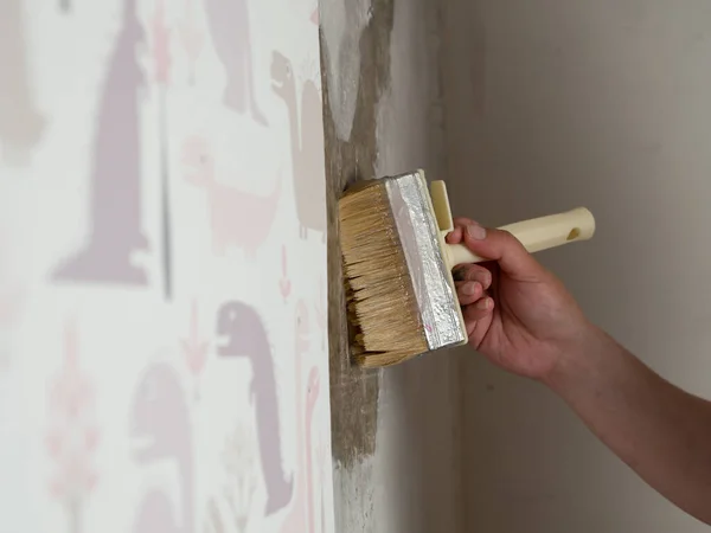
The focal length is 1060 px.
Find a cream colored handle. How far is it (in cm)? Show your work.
Pixel: (536, 235)
Edge pixels: (447, 257), (594, 219)
Span in the image = √((594 − 447)² + (257 − 219)²) = 152 px
Real span ≈ 12.0 cm
Distance = focal length × real span ÷ span in the image = 1060 × 12.0 ÷ 152 = 83.7 cm
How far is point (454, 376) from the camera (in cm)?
106.0
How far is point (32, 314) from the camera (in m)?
0.46
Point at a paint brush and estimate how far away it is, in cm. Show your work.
Pixel: (417, 263)
Edge pixels: (348, 299), (585, 209)
Span in the image = √((585 − 348)² + (299 − 209)²) = 254 px
Real span ≈ 17.6 cm
Distance = focal length × real span ÷ span in the image = 1060 × 17.6 ÷ 254 = 73.4 cm
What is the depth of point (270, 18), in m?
0.60
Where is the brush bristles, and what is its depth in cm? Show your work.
Pixel: (377, 281)
Edge pixels: (363, 186), (394, 364)
Span in the image = √((394 − 363)² + (364 − 186)²) = 181 px
Real span ≈ 12.6 cm
Distance = focal length × real span ÷ span in the image = 1060 × 12.6 ÷ 181 = 73.8 cm
